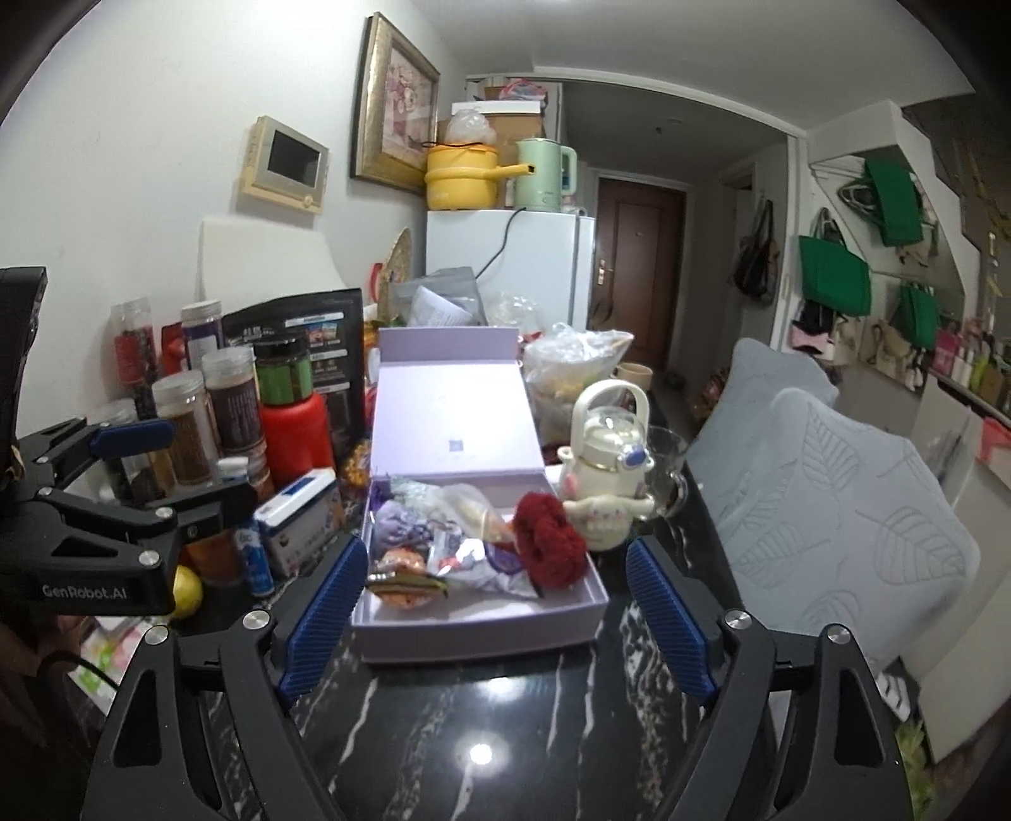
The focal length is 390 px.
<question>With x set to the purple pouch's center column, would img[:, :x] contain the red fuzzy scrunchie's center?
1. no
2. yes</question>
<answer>1</answer>
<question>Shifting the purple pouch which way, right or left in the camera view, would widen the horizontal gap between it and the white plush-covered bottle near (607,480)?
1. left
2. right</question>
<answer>1</answer>
